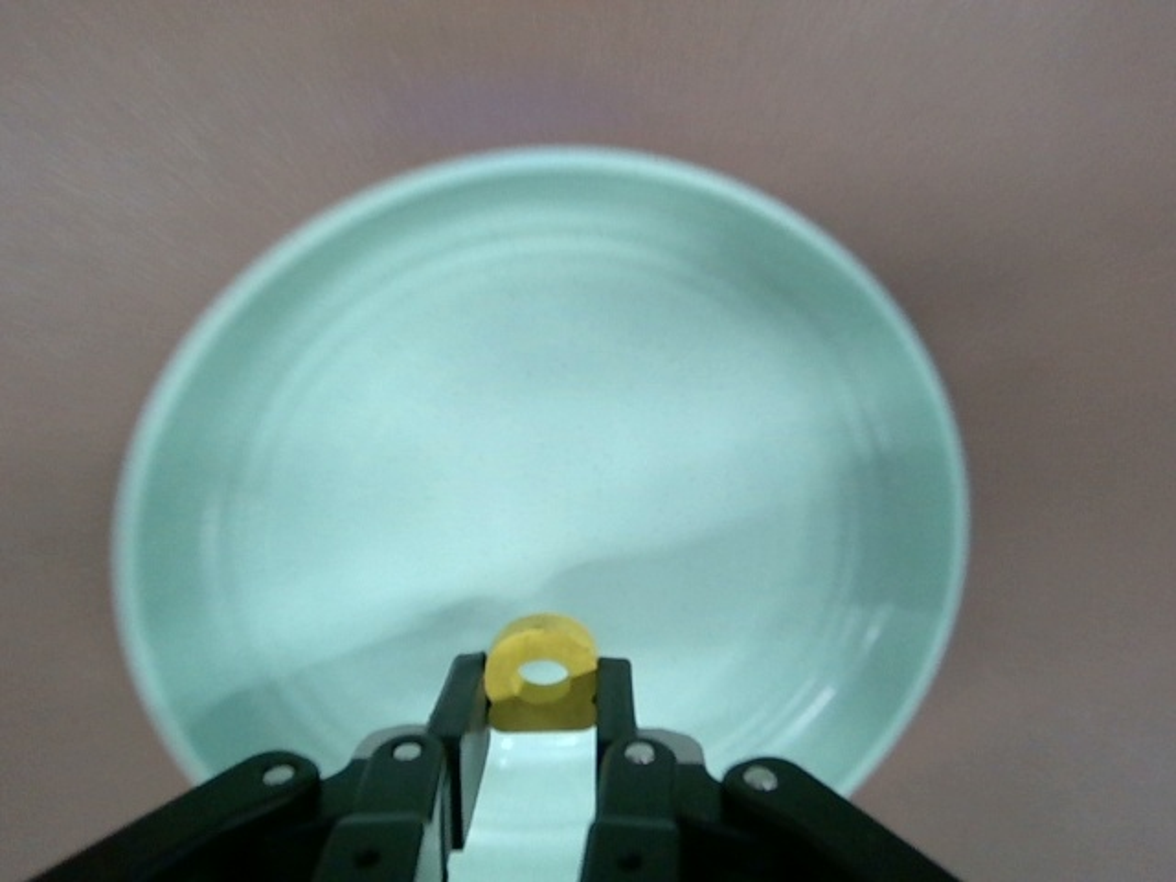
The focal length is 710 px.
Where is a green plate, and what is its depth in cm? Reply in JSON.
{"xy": [585, 384], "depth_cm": 17.5}
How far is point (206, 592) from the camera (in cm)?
16.8
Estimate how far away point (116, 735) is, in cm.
19.2
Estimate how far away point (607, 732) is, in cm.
12.7
